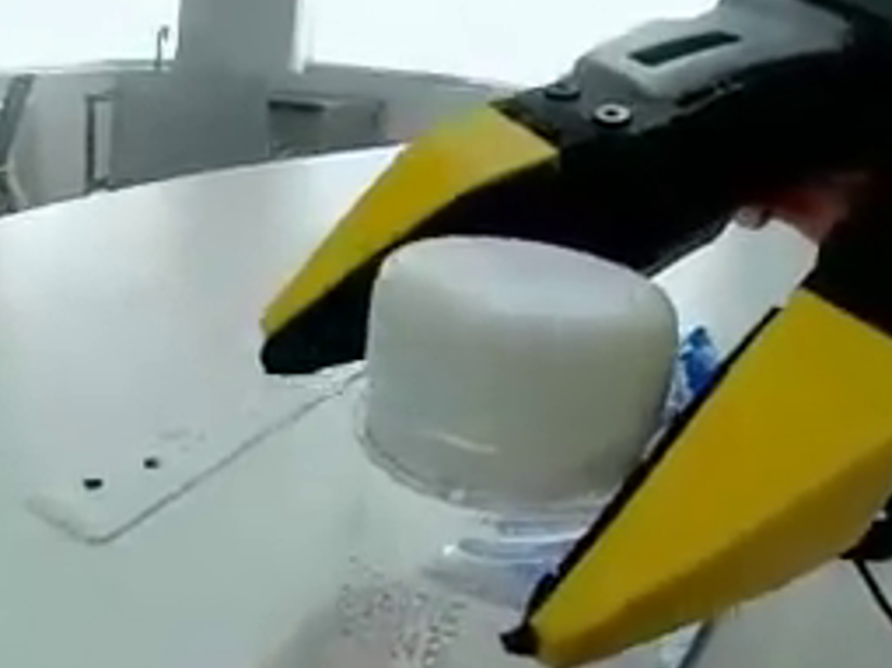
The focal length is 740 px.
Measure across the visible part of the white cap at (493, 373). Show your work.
Real size ~ 3.0 cm
Edges: (369, 349), (664, 408)
Apparent size = sqrt((664 - 369)**2 + (408 - 349)**2) = 301 px
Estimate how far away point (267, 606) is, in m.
0.275
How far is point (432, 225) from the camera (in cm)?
10.0
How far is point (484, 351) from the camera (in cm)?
6.5
